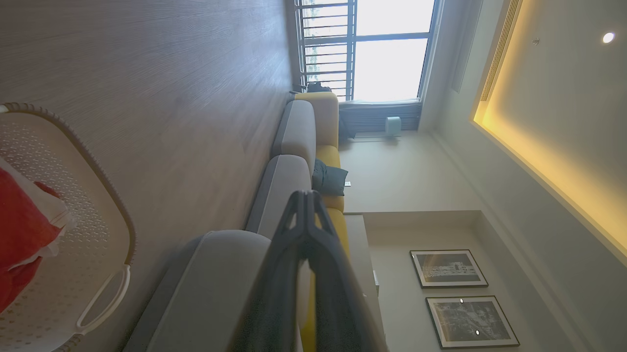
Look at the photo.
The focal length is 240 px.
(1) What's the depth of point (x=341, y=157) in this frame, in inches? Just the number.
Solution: 129.3
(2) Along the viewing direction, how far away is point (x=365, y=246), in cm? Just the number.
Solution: 211.4
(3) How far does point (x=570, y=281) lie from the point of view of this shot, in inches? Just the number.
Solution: 67.8
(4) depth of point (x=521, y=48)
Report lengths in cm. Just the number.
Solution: 237.9
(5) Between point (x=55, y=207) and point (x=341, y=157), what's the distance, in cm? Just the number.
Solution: 304.4
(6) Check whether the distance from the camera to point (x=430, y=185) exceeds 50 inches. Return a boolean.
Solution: true
